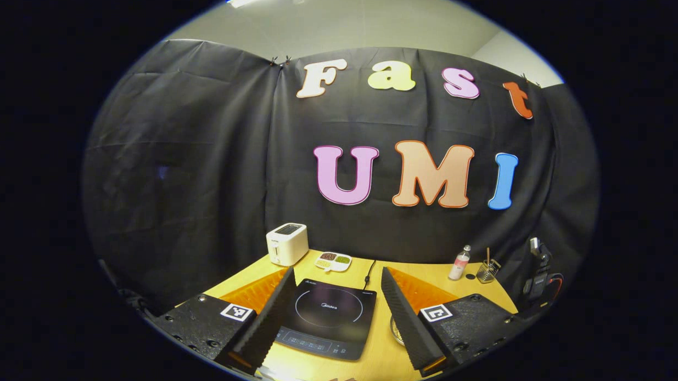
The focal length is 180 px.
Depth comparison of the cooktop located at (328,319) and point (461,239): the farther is point (461,239).
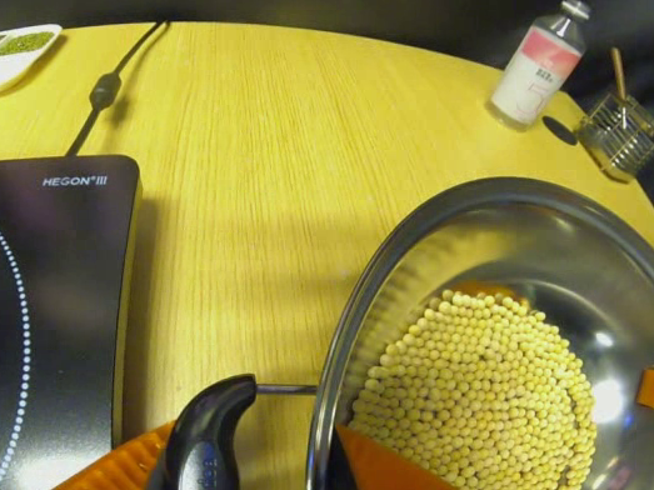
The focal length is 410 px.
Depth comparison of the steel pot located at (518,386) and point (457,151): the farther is point (457,151).
